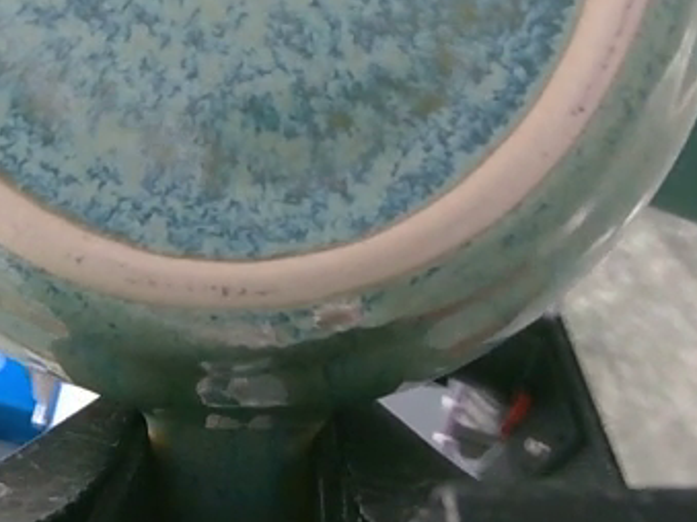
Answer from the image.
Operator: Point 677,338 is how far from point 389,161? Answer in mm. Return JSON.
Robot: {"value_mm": 511}
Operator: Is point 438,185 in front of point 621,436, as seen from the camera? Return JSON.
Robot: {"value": true}
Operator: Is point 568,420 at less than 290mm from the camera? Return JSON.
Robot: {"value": false}
